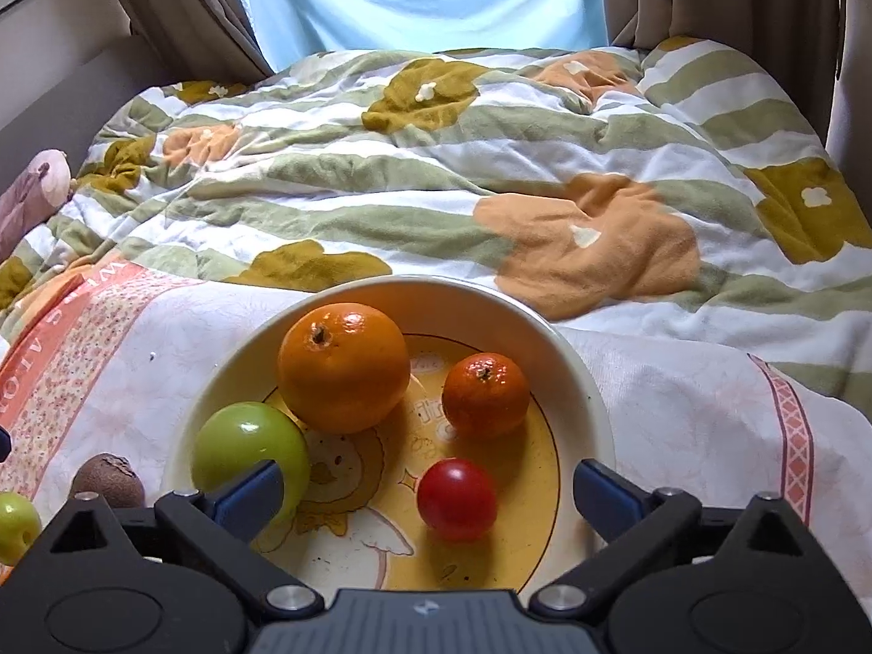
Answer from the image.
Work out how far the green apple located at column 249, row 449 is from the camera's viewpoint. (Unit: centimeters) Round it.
16 cm
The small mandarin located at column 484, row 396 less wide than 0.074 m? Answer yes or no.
yes
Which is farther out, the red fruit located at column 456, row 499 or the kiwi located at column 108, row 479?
the kiwi
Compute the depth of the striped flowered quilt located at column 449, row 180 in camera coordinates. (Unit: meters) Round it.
0.63 m
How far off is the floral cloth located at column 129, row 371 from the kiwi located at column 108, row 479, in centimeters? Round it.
12 cm
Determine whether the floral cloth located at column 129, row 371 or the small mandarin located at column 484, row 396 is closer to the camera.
the small mandarin
